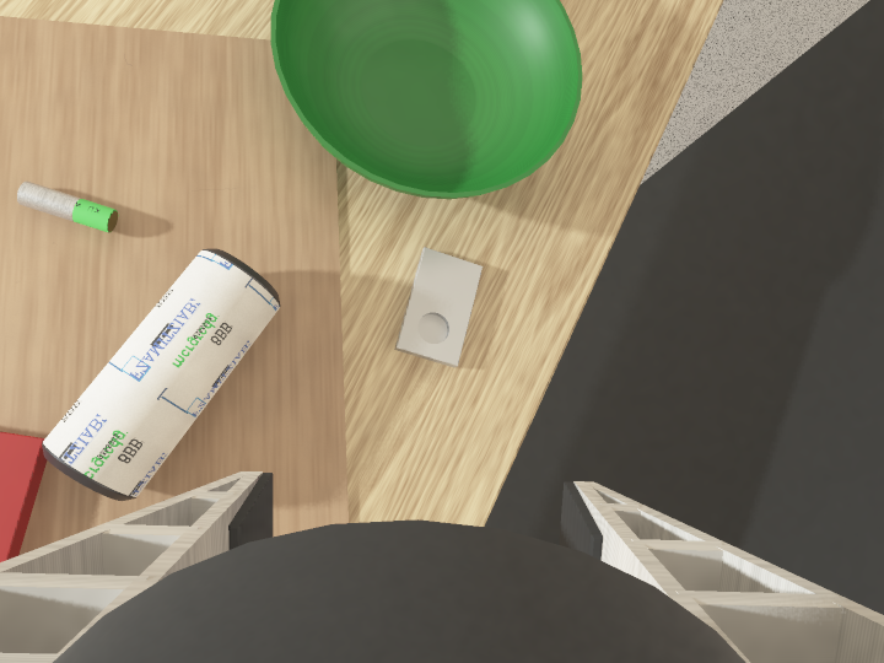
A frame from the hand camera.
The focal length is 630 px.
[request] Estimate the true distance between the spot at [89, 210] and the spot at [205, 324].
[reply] 0.11 meters
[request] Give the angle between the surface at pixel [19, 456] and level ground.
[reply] 0°
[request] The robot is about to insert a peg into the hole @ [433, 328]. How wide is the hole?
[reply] 0.02 meters
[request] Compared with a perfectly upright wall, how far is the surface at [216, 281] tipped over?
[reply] 82°
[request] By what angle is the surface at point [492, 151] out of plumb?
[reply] 57°
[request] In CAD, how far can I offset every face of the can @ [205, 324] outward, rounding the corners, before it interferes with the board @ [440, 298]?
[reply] 0.08 meters
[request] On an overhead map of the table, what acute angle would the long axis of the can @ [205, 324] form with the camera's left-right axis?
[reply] 58°
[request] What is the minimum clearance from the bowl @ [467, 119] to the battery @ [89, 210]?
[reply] 0.12 meters
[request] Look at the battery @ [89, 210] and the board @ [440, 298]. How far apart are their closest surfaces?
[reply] 0.18 meters
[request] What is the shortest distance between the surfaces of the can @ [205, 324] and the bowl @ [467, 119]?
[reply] 0.08 meters
